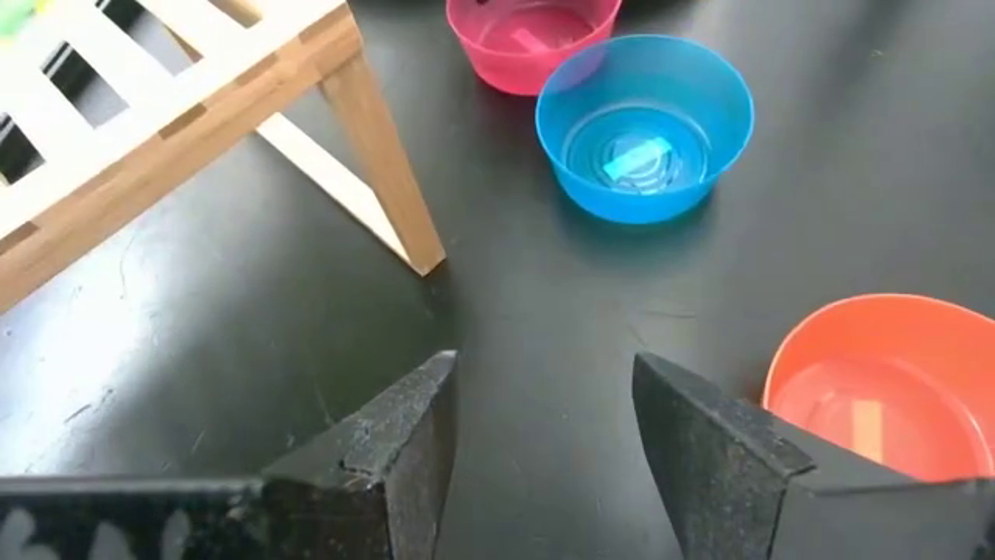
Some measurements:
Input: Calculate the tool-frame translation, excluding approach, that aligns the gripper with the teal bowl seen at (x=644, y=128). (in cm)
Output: right by 8.1 and up by 3.9
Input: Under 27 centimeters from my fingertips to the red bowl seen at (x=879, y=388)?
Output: yep
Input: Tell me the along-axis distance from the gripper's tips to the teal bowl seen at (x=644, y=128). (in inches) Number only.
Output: 9.6
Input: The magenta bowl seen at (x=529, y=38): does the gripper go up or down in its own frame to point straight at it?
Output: up
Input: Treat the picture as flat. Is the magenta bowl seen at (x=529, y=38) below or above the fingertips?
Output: above
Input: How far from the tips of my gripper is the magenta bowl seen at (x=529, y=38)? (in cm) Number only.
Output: 33.7
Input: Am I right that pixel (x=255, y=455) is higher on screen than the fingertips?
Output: nope
